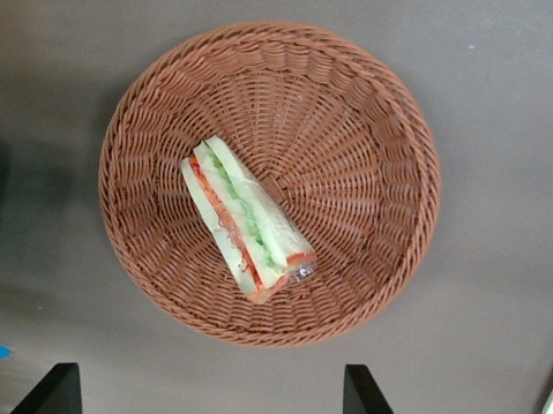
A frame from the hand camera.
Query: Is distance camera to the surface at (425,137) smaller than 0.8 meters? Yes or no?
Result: yes
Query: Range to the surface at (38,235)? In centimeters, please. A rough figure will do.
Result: about 47 centimeters
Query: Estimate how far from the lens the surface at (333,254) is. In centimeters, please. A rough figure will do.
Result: about 44 centimeters
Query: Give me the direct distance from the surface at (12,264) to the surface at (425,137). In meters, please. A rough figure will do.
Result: about 0.45 meters
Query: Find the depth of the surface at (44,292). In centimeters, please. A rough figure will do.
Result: about 49 centimeters
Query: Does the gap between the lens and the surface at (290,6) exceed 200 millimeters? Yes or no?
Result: yes
